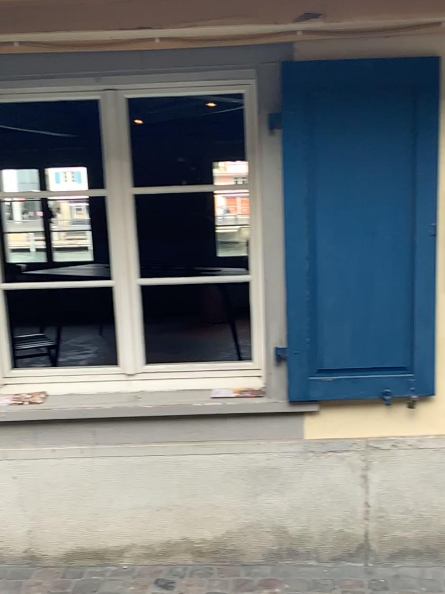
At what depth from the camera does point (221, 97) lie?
10.8ft

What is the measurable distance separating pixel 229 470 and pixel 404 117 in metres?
1.50

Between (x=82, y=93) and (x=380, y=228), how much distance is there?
49.7 inches

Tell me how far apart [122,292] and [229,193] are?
0.60 meters

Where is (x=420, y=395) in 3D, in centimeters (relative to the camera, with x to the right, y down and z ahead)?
(77, 38, 326)

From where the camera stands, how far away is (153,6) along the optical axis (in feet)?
9.11

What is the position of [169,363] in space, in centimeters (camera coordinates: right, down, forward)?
(-22, 28, 354)

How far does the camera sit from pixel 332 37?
2.95 meters

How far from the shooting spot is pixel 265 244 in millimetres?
3196

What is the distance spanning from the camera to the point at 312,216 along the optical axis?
3172 mm

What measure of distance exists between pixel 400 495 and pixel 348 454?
269mm

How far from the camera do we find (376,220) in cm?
317

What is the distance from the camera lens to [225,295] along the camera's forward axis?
11.6 ft

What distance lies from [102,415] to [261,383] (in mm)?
644

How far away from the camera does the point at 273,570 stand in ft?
10.7

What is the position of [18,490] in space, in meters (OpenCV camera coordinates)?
(-0.82, 0.78, 3.34)

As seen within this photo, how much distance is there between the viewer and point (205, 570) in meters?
3.29
